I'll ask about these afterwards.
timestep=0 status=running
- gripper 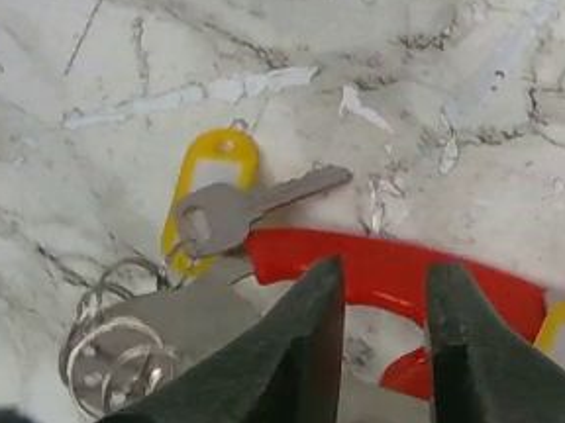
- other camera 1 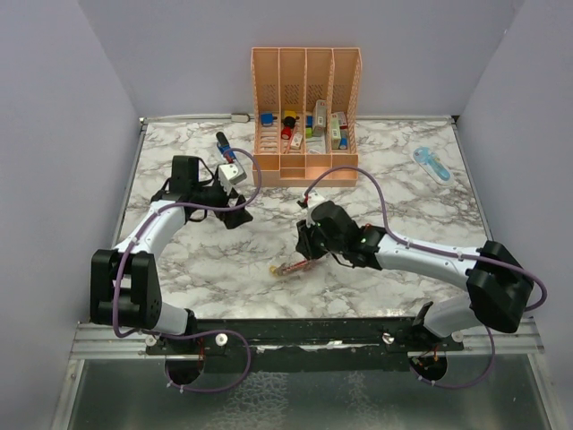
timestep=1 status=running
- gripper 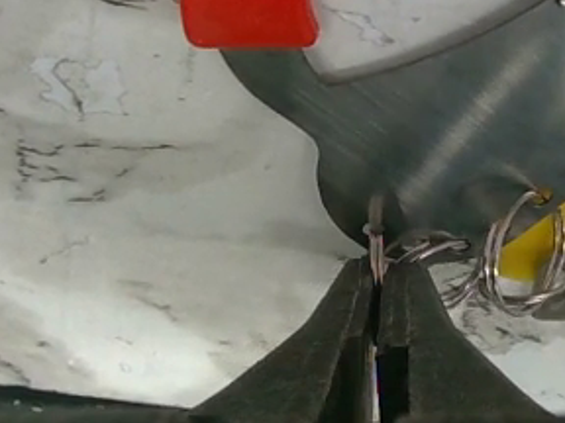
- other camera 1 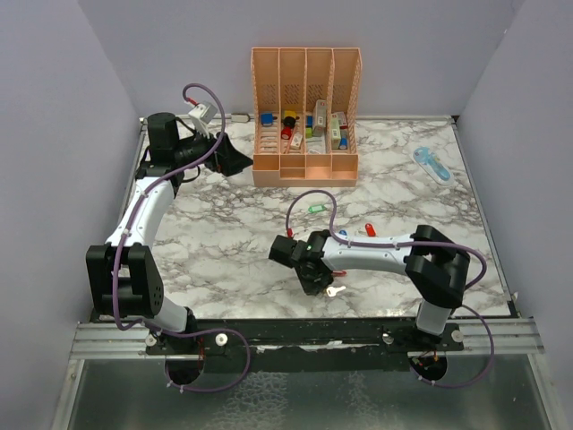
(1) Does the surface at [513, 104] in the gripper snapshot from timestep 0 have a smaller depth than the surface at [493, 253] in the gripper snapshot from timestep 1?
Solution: Nope
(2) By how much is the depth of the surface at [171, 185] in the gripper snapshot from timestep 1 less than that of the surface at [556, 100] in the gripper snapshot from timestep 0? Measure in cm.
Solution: 6 centimeters
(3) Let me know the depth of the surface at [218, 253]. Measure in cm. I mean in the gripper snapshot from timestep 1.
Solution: Around 16 centimeters
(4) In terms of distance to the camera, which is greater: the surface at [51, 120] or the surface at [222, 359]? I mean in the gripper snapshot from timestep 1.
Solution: The surface at [222, 359]
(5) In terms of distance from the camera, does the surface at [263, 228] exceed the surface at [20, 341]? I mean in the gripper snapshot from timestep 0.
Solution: Nope
